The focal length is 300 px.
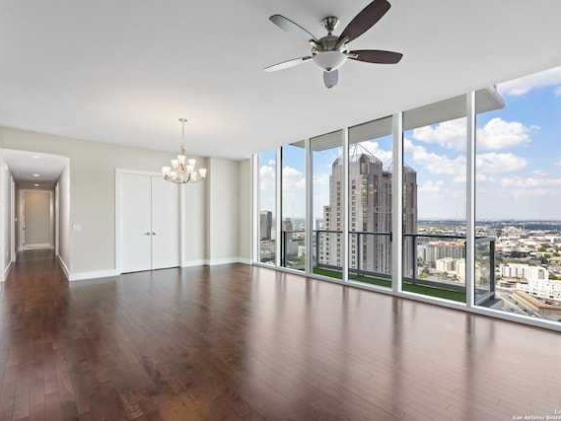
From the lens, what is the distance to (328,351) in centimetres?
293

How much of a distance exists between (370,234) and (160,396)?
4.42m

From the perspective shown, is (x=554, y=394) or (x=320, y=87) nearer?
(x=554, y=394)

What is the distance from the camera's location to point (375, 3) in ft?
6.11

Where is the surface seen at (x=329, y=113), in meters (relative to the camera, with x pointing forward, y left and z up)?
(4.76, -0.78, 1.53)

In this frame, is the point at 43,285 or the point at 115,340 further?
the point at 43,285

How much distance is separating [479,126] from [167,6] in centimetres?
401

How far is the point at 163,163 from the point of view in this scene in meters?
7.37

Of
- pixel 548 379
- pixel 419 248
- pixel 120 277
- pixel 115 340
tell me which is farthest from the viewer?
pixel 120 277

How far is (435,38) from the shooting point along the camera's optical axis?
270 cm

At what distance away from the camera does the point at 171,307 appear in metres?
4.35

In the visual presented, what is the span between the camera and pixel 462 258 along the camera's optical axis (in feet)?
14.4

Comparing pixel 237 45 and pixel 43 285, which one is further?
pixel 43 285

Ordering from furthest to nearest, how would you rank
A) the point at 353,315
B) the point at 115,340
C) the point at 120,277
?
the point at 120,277, the point at 353,315, the point at 115,340

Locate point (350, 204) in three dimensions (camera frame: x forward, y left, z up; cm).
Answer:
(580, -135, 11)

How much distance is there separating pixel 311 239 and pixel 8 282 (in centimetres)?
610

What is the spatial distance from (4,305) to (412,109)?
269 inches

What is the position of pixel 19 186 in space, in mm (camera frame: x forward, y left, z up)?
(11446, 9914, 894)

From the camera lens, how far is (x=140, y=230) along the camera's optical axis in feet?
23.2

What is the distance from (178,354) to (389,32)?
351cm

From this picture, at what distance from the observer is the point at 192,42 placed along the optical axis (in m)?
2.79

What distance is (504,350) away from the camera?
116 inches

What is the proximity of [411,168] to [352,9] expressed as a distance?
3.12 metres
